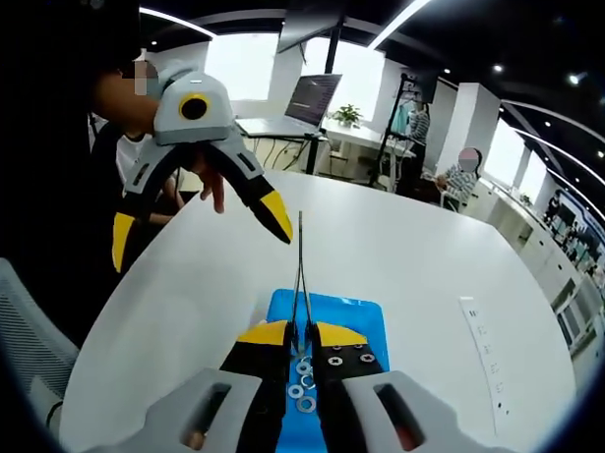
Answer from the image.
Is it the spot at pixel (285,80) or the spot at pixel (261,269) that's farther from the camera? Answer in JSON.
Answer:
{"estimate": "spot at pixel (285,80)"}
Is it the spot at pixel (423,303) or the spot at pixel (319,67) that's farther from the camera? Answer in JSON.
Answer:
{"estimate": "spot at pixel (319,67)"}
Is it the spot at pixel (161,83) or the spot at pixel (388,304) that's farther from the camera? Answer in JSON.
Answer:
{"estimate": "spot at pixel (388,304)"}
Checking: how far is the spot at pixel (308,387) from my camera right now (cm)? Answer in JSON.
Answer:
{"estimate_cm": 16.6}
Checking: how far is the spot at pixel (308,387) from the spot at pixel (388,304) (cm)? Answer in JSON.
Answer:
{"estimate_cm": 17.5}
